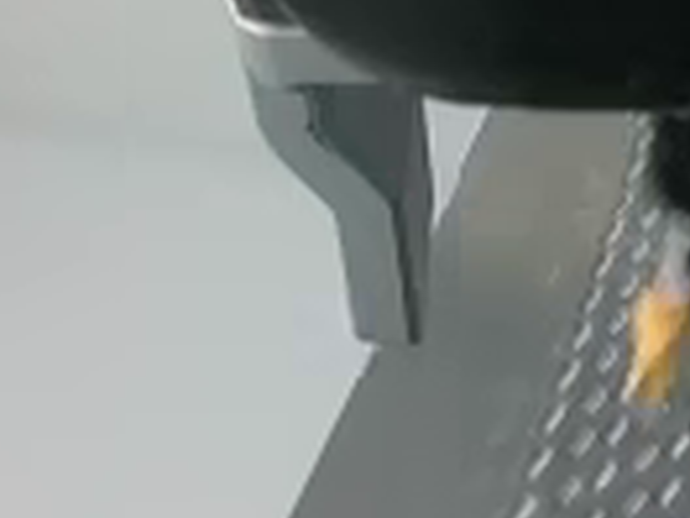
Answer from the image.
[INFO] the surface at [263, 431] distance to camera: 4.9 feet
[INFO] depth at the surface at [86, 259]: 5.5 feet
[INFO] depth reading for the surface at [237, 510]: 4.7 feet
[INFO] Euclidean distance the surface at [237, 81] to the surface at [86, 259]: 0.8 feet
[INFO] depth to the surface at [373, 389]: 1.6 feet
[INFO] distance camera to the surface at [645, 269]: 1.8 feet
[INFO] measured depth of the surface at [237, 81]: 5.6 feet
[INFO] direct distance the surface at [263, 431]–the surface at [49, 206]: 1.3 feet
